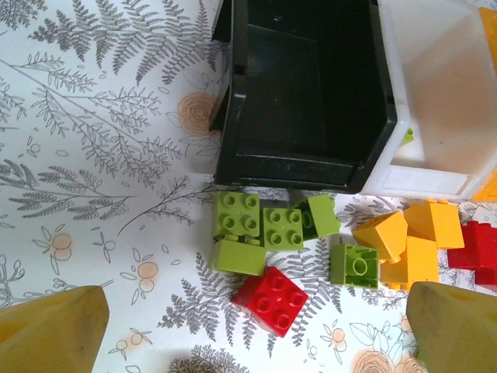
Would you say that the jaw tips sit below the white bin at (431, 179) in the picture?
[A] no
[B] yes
B
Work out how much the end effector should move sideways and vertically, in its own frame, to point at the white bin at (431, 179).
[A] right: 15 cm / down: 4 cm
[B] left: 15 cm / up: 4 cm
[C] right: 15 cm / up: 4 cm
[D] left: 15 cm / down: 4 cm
A
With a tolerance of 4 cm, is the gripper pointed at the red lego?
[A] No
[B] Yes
A
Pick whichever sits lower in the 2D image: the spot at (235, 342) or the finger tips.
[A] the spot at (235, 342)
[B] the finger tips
A
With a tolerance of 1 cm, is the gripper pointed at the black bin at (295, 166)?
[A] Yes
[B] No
B
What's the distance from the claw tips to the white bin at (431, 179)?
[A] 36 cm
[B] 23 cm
B
